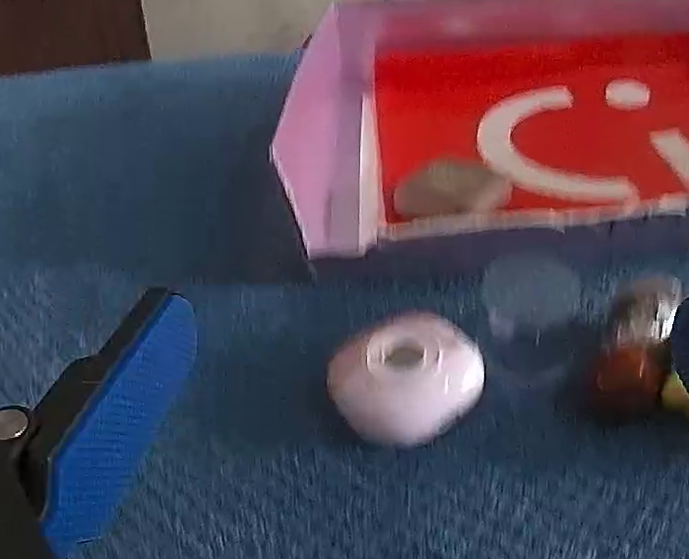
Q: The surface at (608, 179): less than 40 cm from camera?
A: yes
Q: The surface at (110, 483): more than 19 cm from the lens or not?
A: no
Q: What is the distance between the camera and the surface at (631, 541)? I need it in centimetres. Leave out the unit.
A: 16.4
